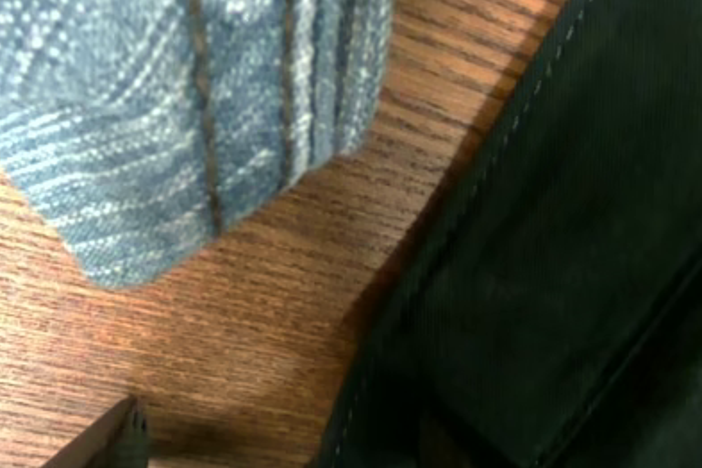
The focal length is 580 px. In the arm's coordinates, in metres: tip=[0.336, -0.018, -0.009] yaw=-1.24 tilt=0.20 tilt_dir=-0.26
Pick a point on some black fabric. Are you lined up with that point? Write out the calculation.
Black fabric: at (617, 318)
Where the gripper would land: (278, 410)
Error right in the image ≈ 0.058 m
Error up in the image ≈ 0.016 m
Image right, in the arm's axes = (cos(yaw), sin(yaw)) = (cos(-1.24), sin(-1.24)) = (0.325, -0.946)
Image up, in the arm's axes = (-sin(yaw), cos(yaw)) = (0.946, 0.325)
Move = error right × image right + error up × image up = 0.058 × (0.325, -0.946) + 0.016 × (0.946, 0.325) = (0.034, -0.050) m
New position = tip + move = (0.336, -0.018) + (0.034, -0.050) = (0.370, -0.068) m
Distance to move = √(0.034² + (-0.050)²) = 0.060 m
Lined up (within 0.02 m)? 0.060 ≥ 0.02, so no
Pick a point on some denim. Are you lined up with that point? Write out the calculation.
Denim: at (156, 31)
Where the gripper would land: (278, 410)
Error right in the image ≈ -0.012 m
Error up in the image ≈ 0.060 m
Image right, in the arm's axes = (cos(yaw), sin(yaw)) = (cos(-1.24), sin(-1.24)) = (0.325, -0.946)
Image up, in the arm's axes = (-sin(yaw), cos(yaw)) = (0.946, 0.325)
Move = error right × image right + error up × image up = -0.012 × (0.325, -0.946) + 0.060 × (0.946, 0.325) = (0.053, 0.031) m
New position = tip + move = (0.336, -0.018) + (0.053, 0.031) = (0.389, 0.013) m
Distance to move = √(0.053² + 0.031²) = 0.061 m
Lined up (within 0.02 m)? 0.061 ≥ 0.02, so no
